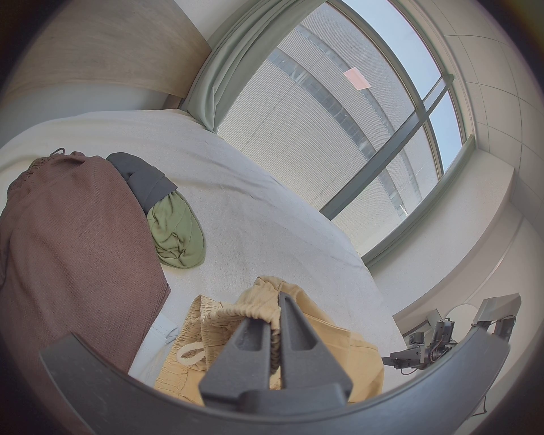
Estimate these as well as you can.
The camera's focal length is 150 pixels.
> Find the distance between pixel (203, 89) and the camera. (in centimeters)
66.6 centimetres
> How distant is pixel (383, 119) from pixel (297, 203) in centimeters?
124.5 centimetres
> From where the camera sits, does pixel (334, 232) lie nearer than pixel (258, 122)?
no
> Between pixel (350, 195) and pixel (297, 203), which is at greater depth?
pixel (350, 195)
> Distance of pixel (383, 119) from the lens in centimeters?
102.7 centimetres
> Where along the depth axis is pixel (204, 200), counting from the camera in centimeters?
35.4 centimetres
